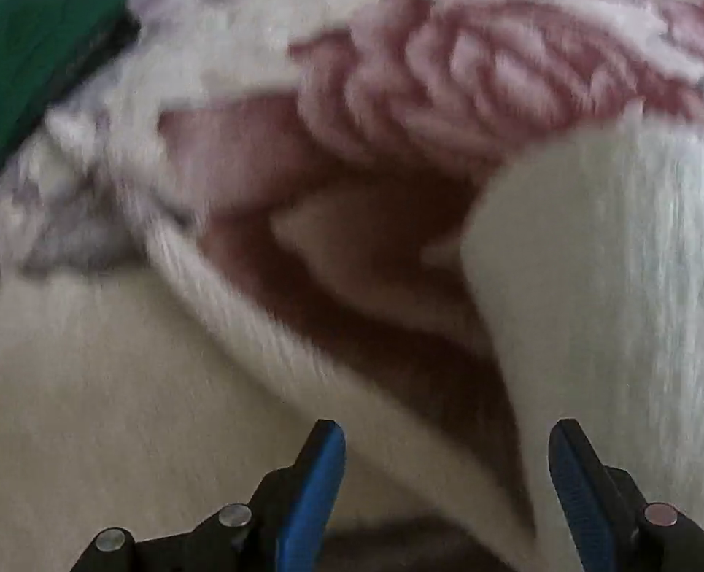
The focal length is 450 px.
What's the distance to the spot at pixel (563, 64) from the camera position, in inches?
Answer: It's roughly 12.0 inches from the lens.
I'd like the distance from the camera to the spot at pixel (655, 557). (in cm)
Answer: 5.5 centimetres, roughly.
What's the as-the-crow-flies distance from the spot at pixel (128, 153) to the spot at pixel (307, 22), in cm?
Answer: Around 18.6 centimetres.
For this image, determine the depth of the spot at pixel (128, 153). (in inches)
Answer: It's 12.4 inches away.
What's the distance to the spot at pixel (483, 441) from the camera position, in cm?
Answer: The spot at pixel (483, 441) sits about 20.5 centimetres away.
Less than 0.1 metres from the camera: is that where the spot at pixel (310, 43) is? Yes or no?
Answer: No
